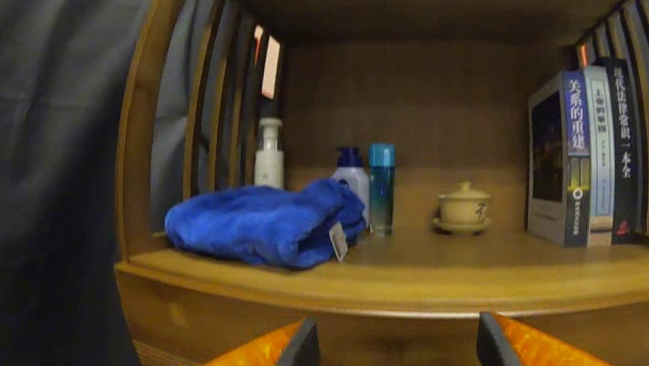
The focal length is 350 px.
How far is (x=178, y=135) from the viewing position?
111.5 centimetres

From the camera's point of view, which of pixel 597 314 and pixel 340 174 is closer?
pixel 597 314

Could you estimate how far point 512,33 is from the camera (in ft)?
1.64

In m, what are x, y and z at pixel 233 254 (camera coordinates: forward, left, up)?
(0.305, 0.084, -0.072)

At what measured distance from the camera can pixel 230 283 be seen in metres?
0.26

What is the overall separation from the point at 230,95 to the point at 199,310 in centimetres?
34.4

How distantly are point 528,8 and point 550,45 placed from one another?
0.508 ft

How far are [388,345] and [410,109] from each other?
48.0 centimetres

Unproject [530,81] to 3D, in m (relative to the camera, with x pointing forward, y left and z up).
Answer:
(0.521, -0.359, 0.211)

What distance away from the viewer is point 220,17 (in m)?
0.42

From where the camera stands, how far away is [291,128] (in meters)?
0.66

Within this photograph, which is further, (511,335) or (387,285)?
(387,285)

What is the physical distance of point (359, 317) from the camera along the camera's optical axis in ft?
0.72

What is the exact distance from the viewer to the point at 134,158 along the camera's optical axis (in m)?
0.31

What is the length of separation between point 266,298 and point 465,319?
0.14m

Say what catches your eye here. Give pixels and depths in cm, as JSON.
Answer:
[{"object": "countertop", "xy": [451, 270], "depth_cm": 28.7}, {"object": "lidded ceramic cup", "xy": [463, 208], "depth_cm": 46.2}, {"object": "white pump bottle", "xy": [267, 154], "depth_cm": 54.0}, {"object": "folded blue towel", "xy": [259, 223], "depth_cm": 30.0}]

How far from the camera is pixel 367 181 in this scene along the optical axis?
52.9 centimetres

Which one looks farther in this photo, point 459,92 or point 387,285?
point 459,92
